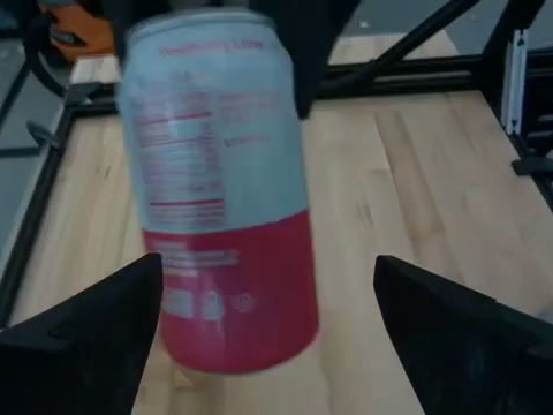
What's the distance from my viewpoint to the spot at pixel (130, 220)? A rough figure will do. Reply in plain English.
It's roughly 52 cm from the lens.
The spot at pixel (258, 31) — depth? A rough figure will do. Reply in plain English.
It's 11 cm away.
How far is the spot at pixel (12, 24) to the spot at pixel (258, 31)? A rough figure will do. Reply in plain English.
That's roughly 283 cm.
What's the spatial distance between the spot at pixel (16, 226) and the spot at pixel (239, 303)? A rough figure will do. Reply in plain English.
About 53 cm.
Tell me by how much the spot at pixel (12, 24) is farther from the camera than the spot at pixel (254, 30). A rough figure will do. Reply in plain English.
by 205 cm
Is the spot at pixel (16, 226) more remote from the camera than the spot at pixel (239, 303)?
Yes.
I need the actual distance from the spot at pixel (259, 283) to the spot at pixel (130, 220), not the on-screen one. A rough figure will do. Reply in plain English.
The distance is about 46 cm.
